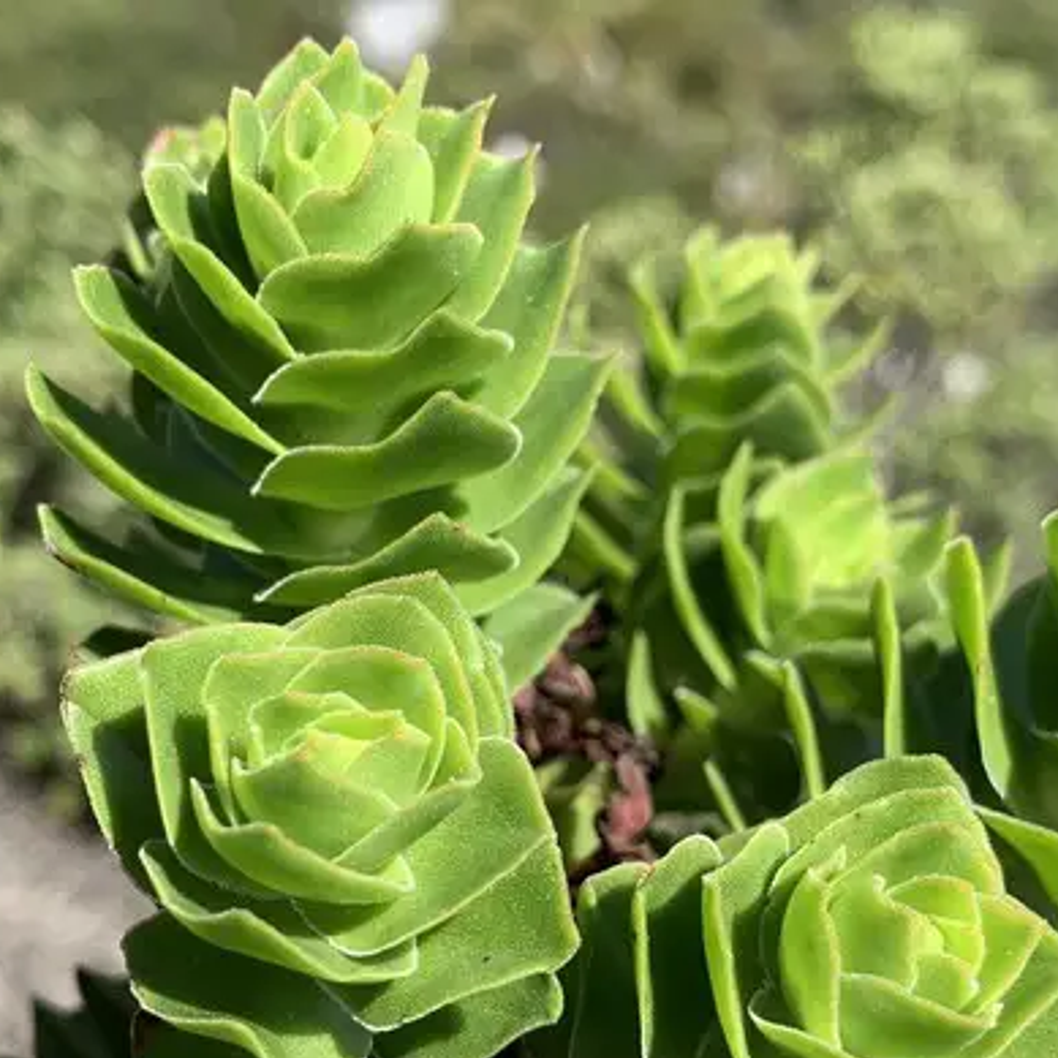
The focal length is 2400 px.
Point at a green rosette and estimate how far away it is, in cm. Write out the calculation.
Location: (330, 357)
Edges: (254, 613), (422, 63)
Apparent span = √((422 - 254)² + (613 - 63)²) = 575 px
Actual span ≈ 4.5 cm
Depth = focal length · actual span / apparent span = 2400 · 4.5 / 575 = 18.8 cm
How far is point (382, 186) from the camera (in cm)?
18.1
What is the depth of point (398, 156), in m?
0.180
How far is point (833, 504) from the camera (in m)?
0.224
